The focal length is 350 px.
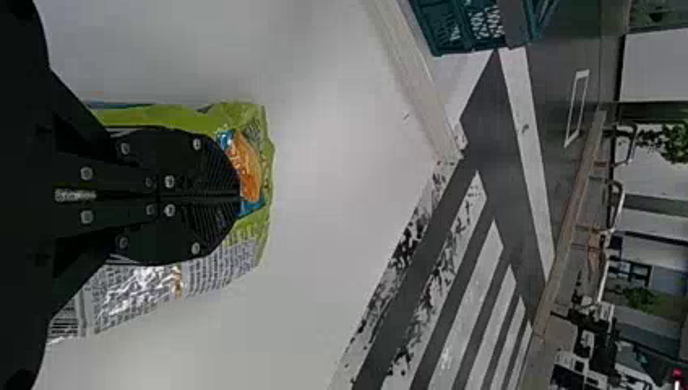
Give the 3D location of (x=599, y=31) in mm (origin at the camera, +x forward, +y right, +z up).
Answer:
(6086, 4357, 2819)

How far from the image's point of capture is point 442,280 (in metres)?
2.593

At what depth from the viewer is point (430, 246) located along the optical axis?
2.374m

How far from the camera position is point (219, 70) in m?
0.325

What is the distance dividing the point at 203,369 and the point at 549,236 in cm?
599.6

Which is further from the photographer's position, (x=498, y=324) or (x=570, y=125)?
(x=570, y=125)

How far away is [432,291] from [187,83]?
2.454 meters

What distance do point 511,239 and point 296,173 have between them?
3.944 metres

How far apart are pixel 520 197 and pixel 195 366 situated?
13.203 ft

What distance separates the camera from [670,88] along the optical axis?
820.9cm

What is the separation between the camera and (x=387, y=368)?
7.119 ft

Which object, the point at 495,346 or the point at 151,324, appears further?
the point at 495,346

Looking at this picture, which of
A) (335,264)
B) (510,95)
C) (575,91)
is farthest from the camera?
(575,91)

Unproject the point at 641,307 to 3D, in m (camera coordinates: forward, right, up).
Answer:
(10.354, 8.658, -3.393)

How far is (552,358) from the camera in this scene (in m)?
6.532

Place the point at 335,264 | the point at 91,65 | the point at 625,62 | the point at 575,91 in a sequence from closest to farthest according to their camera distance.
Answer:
the point at 91,65 → the point at 335,264 → the point at 575,91 → the point at 625,62

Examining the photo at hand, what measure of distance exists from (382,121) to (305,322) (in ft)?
0.977

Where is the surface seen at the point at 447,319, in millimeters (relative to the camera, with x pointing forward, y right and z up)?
(2794, 775, -1000)

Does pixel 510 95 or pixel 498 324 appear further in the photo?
pixel 498 324

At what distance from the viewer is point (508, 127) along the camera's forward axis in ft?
10.559

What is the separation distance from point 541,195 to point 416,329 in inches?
121.74

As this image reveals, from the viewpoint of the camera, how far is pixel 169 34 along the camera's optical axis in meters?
0.289

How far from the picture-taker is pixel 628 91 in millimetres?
8773
